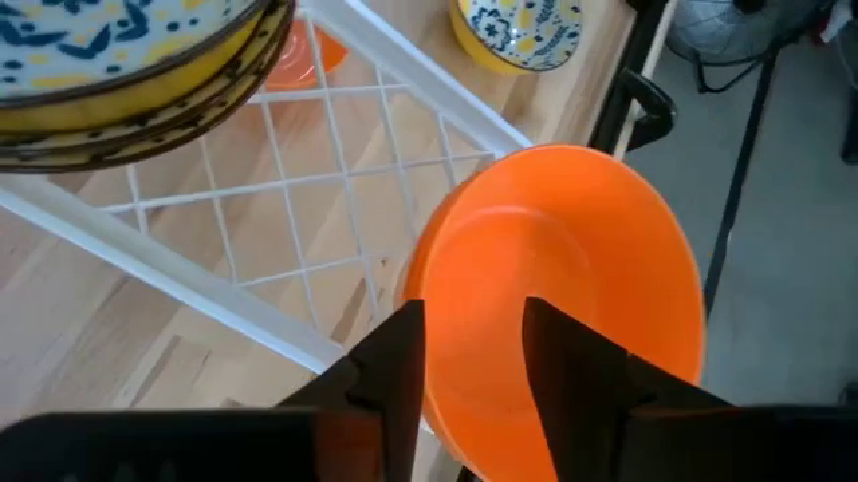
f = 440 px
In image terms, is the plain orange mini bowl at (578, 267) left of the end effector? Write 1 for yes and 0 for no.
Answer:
0
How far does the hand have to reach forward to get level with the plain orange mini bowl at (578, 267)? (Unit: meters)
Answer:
Around 0.075 m to go.
